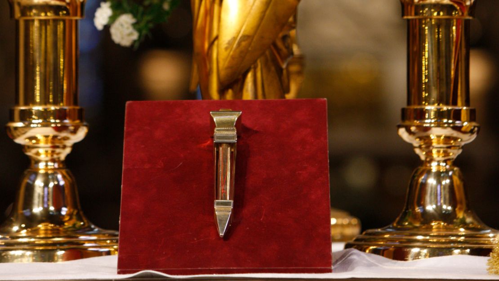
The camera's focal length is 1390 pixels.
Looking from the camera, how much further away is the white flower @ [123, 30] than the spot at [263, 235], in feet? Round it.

Approximately 2 ft.

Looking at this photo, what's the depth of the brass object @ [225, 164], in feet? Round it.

Approximately 5 ft.

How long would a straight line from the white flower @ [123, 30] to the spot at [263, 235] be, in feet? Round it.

Approximately 2 ft.

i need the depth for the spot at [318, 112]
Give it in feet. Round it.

Approximately 5 ft.

